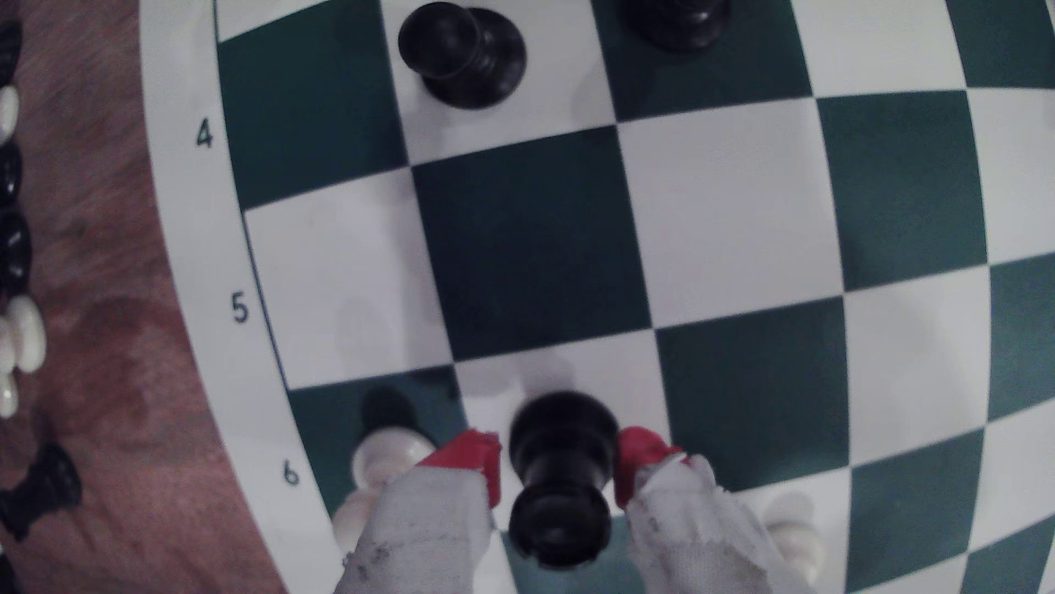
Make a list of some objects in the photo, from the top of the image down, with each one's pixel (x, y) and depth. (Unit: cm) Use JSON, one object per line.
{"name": "black chess piece", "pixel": [488, 62], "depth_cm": 10.1}
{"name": "green and white chessboard", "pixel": [810, 251], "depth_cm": 11.5}
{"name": "black chess piece", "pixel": [563, 450], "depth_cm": 11.0}
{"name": "white chess pawn", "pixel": [386, 454], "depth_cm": 12.3}
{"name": "white chess piece", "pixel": [386, 454], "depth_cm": 12.3}
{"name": "white chess piece", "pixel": [349, 521], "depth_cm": 10.3}
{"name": "white chess pawn", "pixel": [800, 545], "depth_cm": 12.4}

